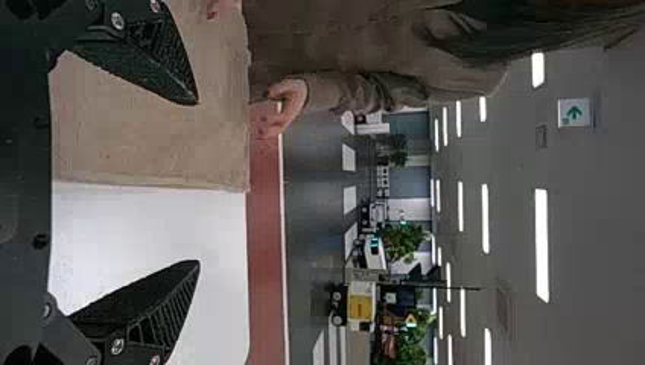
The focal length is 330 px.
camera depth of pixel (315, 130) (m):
4.76
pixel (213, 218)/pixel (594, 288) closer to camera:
pixel (213, 218)
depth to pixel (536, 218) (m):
3.84
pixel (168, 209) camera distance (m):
0.43
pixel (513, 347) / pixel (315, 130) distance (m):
4.28
